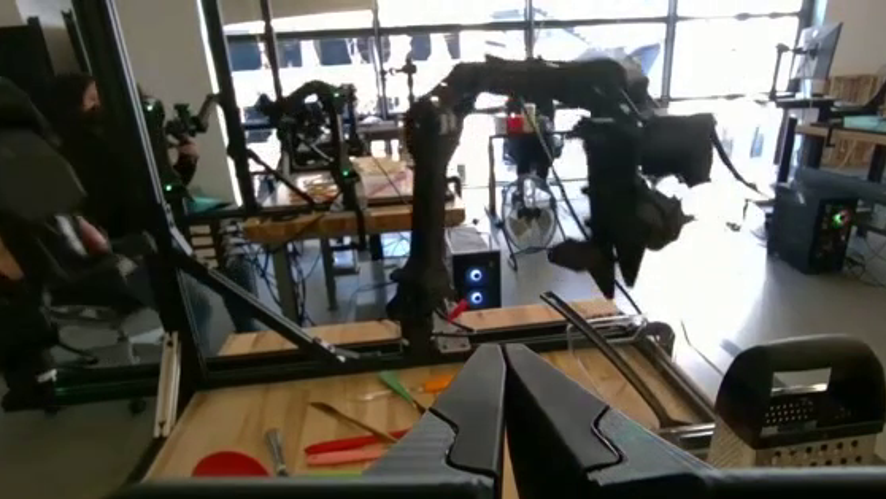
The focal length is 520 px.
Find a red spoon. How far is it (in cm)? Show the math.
Position in the image: (229, 463)
Endpoints: (197, 464), (259, 464)
Apparent size = 259 − 197 = 62 px
True size ≈ 7.1 cm
Distance from the camera = focal length × true size / apparent size = 520 × 7.1 / 62 = 59.5 cm
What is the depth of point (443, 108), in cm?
67.1
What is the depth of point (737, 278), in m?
3.26
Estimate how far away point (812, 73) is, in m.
3.83
